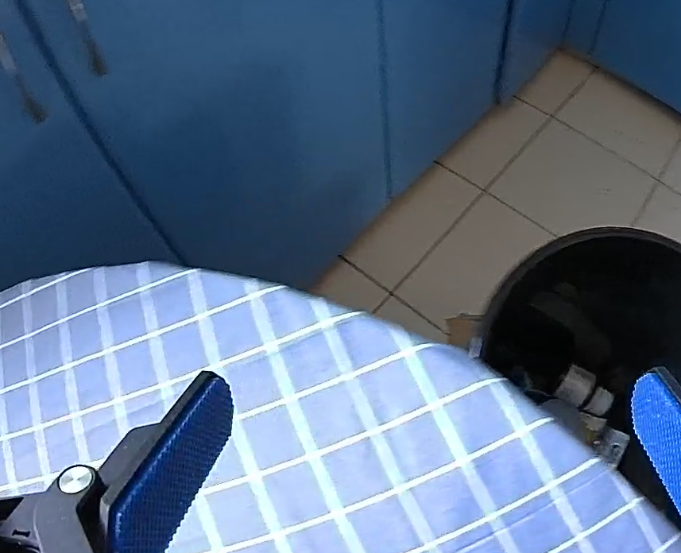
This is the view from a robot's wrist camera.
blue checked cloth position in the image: (315,450)
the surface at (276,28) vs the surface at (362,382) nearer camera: The surface at (362,382).
